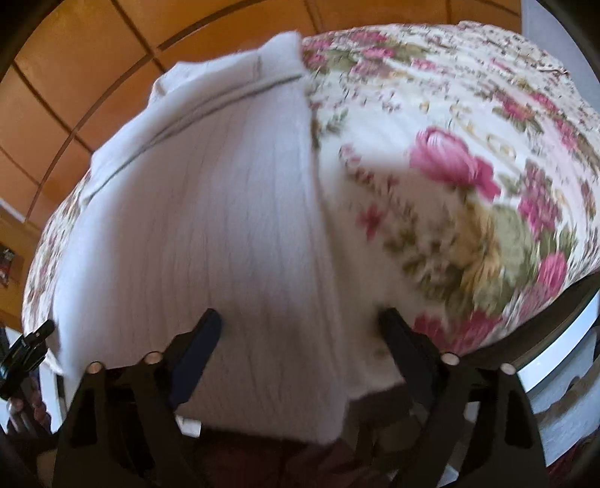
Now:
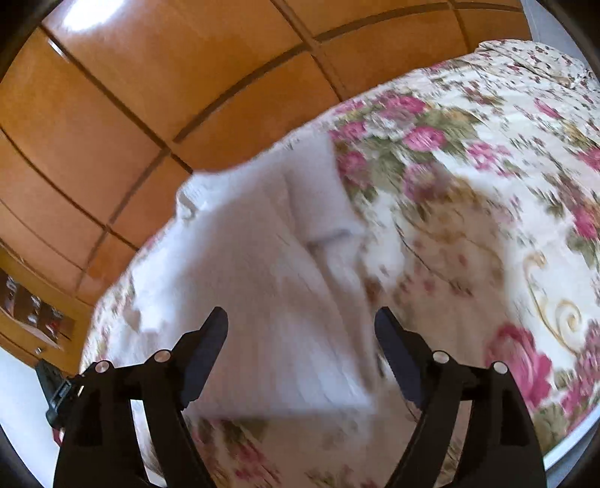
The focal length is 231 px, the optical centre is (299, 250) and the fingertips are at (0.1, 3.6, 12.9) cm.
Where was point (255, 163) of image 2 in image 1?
[232, 56]
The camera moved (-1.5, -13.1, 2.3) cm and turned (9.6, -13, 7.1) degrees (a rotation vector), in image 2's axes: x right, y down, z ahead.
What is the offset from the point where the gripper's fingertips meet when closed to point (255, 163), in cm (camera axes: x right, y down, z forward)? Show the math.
In image 1: (232, 56)
Lens distortion: too large to triangulate
Depth ~ 32.9 cm
Right of the camera ~ -6.6 cm
Down from the camera ~ -13.1 cm
From the fingertips = (right, down, depth) - fingertips = (-6.6, -13.1, 32.9) - (0.1, 3.6, 12.9) = (-6.7, -16.7, 20.0) cm
Between the fingers? no
